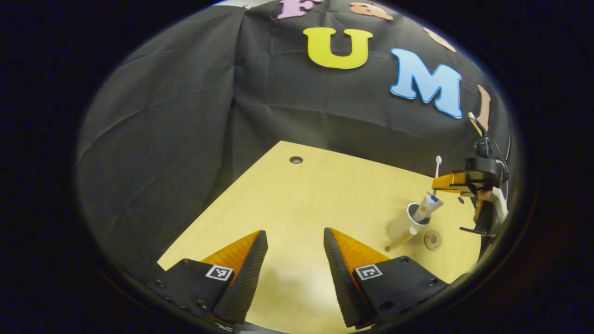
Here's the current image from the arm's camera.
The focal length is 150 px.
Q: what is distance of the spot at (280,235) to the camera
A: 33.9 cm
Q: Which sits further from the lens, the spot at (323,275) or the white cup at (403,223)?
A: the white cup at (403,223)
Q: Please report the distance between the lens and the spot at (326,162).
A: 64.9 cm
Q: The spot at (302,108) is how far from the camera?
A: 72.2 cm
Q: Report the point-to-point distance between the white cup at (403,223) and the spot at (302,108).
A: 72.7 cm
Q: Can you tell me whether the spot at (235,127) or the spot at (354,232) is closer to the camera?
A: the spot at (354,232)
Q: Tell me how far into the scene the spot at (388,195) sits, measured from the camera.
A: 48.0 cm
